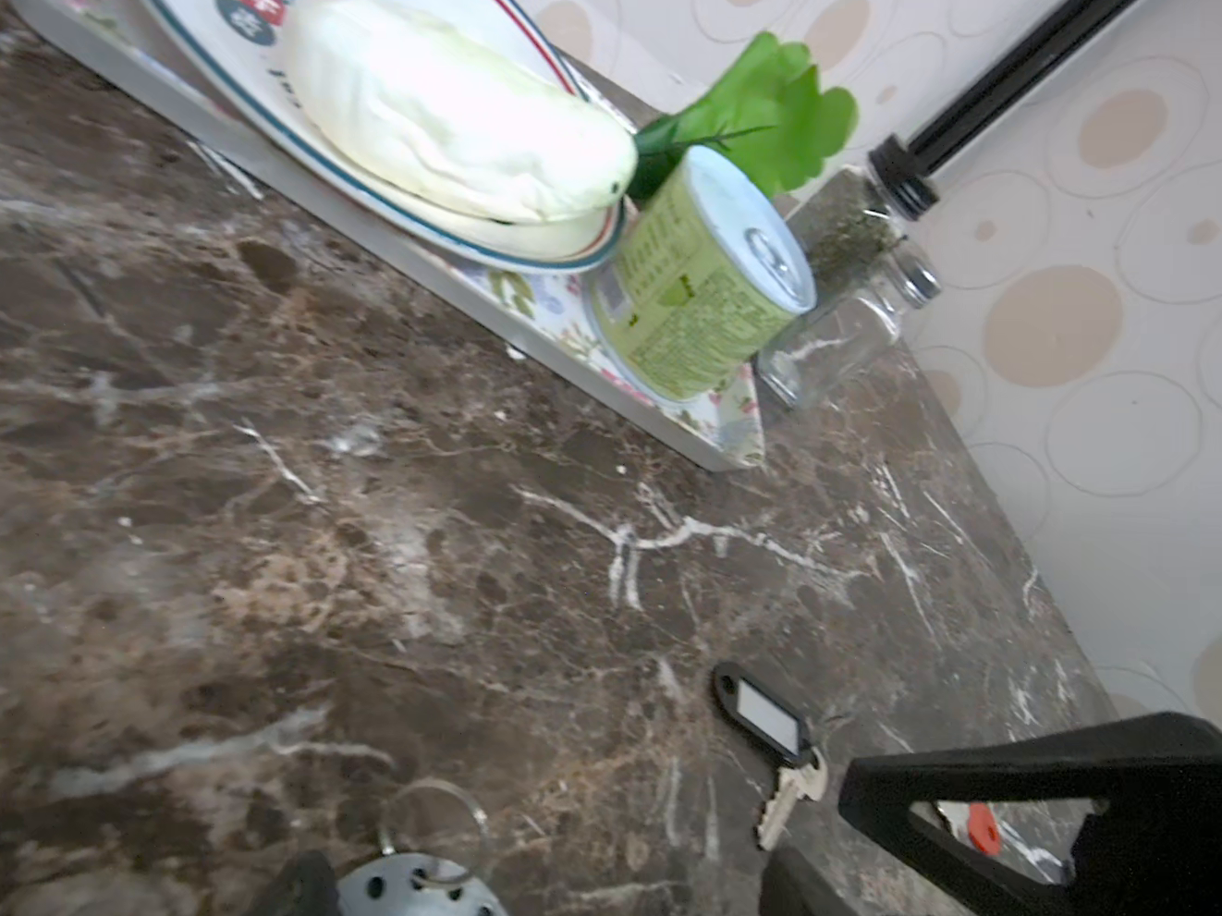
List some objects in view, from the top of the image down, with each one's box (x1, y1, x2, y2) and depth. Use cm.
1. green leafy vegetable: [629, 32, 858, 202], 25.0 cm
2. green tin can: [585, 146, 815, 401], 22.5 cm
3. glass spice jar: [755, 240, 941, 408], 34.8 cm
4. key with black tag: [713, 662, 829, 850], 22.3 cm

